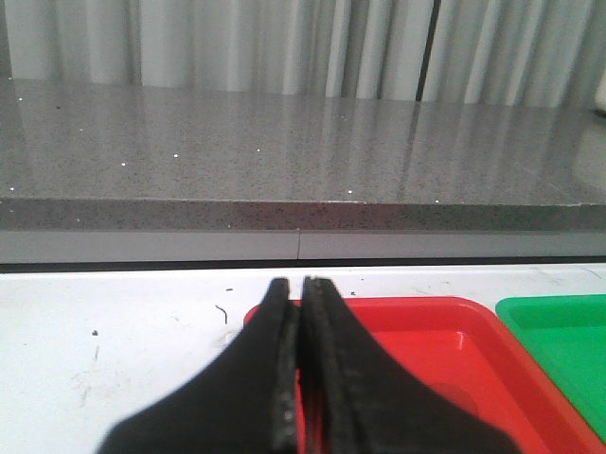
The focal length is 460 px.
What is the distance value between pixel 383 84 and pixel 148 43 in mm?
556

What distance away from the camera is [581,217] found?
0.623m

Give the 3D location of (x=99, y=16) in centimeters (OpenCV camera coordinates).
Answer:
(-43.8, -40.8, 100.7)

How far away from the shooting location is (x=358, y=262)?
24.43 inches

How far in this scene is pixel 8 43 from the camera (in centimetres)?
102.7

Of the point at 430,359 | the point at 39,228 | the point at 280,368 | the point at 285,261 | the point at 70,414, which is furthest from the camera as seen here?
the point at 285,261

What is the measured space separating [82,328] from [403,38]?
91.6cm

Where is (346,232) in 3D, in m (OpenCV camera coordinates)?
(0.054, 0.034, 0.594)

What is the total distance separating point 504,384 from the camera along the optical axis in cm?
43.8

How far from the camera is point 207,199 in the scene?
0.547m

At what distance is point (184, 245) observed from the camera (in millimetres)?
572

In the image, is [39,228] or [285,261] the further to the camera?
[285,261]

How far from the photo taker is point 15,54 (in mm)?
1022

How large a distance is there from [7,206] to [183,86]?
64.6cm

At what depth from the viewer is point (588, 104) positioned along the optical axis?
4.035 feet

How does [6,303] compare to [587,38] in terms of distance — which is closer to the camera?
[6,303]

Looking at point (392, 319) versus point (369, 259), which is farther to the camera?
point (369, 259)

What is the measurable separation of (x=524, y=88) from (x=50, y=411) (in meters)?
1.215

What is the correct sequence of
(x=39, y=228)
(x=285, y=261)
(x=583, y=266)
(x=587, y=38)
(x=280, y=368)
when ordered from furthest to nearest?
1. (x=587, y=38)
2. (x=583, y=266)
3. (x=285, y=261)
4. (x=39, y=228)
5. (x=280, y=368)

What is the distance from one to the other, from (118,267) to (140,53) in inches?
25.74

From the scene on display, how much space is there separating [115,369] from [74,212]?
0.197 meters

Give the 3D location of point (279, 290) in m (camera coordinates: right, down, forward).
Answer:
(-0.006, 0.021, 0.114)

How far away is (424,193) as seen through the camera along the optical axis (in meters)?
0.616
